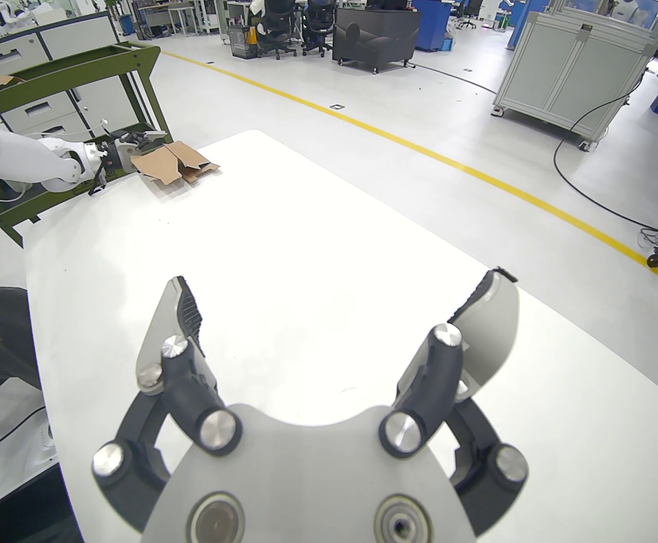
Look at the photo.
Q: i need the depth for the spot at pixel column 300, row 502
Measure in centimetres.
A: Roughly 4.7cm.
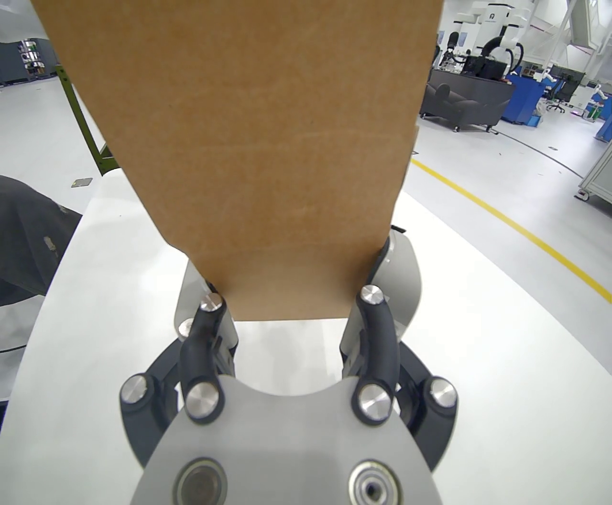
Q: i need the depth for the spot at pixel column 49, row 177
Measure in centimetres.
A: Roughly 165.8cm.
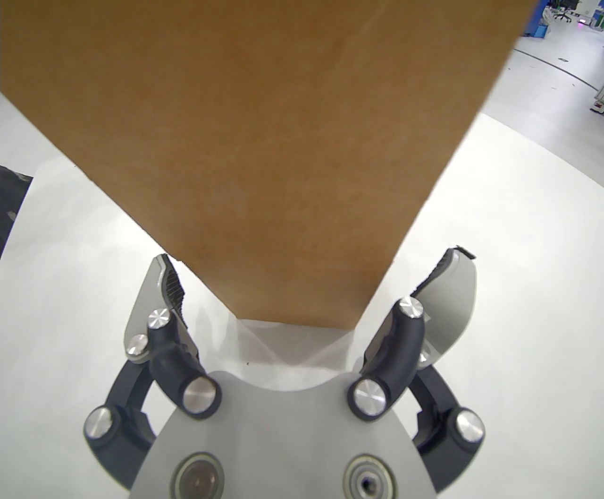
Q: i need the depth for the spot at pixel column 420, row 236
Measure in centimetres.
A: Roughly 18.5cm.
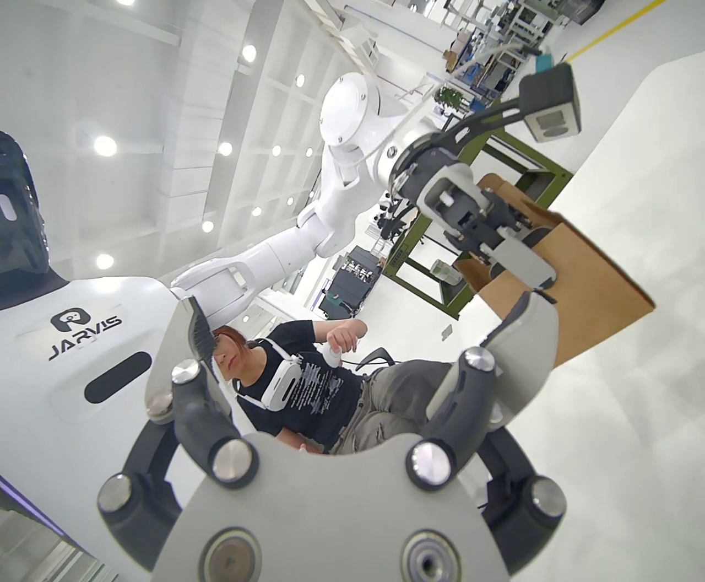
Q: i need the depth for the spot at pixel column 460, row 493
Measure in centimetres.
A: Roughly 5.4cm.
